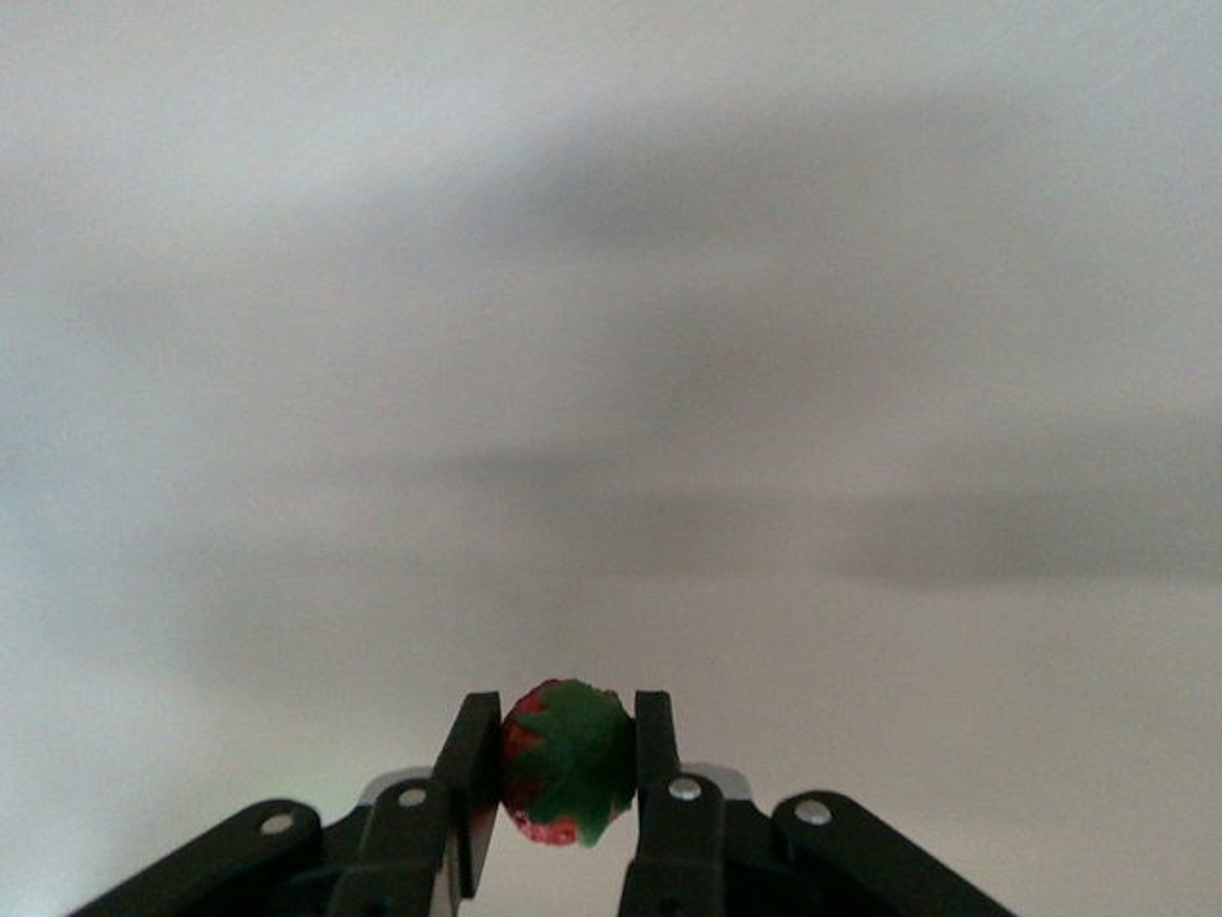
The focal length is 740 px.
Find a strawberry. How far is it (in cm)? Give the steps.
Position in the image: (566, 736)
Endpoints: (568, 681), (568, 843)
Span in pixels = 843 - 681 = 162 px
True span ~ 3.0 cm
Distance = focal length * true span / span in pixels = 740 * 3.0 / 162 = 13.7 cm
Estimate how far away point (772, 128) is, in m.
0.185
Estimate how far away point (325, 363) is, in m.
0.275
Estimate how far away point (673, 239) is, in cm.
20.7
